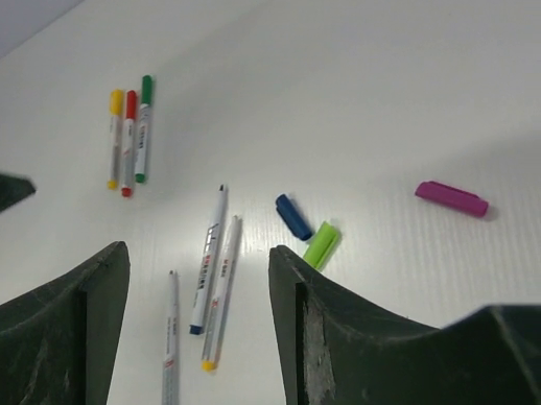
**When pixel columns are numbered from the right, which object has the smaller column index, the magenta cap at (434, 191) or the blue cap at (298, 227)?
[A] the magenta cap
[B] the blue cap**
[A] the magenta cap

**If the magenta cap at (434, 191) and the blue cap at (298, 227) traded places, would the blue cap at (298, 227) end up to the left or right of the magenta cap at (434, 191)?
[A] right
[B] left**
[A] right

**If the gripper must move toward the light green cap at (324, 242), should it shift right or left in the camera image?
[A] right
[B] left**
[A] right

**In the camera view, is neither 'the gripper is right of the light green cap at (324, 242)' nor 'the light green cap at (324, 242) is left of the gripper' false?
[A] yes
[B] no**
[B] no

